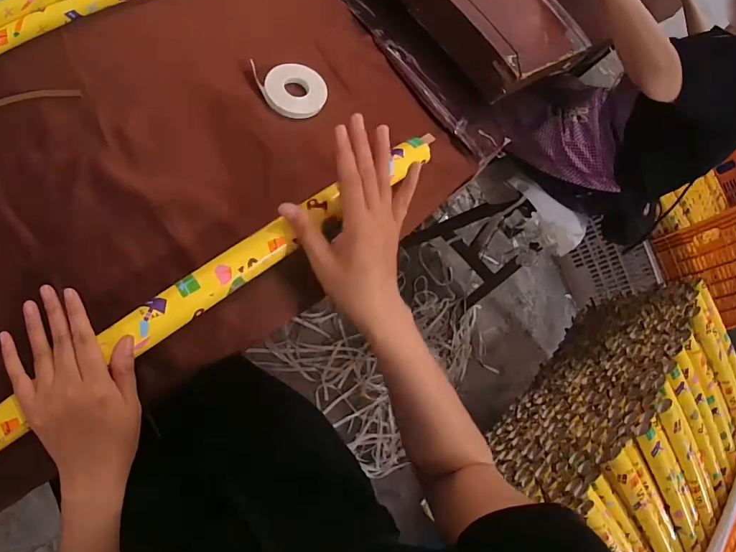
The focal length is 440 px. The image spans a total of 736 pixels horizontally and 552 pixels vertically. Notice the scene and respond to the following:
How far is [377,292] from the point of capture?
34.7 cm

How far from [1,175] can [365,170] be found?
12.84 inches

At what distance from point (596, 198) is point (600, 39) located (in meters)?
0.360

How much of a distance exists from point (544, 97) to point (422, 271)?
0.647 meters

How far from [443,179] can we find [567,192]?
0.587 m

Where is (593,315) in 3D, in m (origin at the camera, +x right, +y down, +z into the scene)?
(0.550, 0.097, 0.968)

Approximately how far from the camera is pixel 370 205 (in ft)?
1.125

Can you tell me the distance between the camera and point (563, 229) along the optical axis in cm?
89.2

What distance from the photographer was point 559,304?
1570 mm

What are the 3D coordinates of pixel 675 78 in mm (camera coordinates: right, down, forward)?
(451, -266, 466)

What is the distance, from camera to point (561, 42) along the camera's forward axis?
0.536 m

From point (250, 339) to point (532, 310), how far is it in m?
1.312

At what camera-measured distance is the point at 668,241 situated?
3.935 feet

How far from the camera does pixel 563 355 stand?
0.909 metres

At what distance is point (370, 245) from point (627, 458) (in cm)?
49.7

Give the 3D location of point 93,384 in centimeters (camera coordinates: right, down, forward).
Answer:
(-18.4, 7.6, 25.1)

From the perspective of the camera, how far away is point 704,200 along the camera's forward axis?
125.5 centimetres

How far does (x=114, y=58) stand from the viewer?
358 millimetres
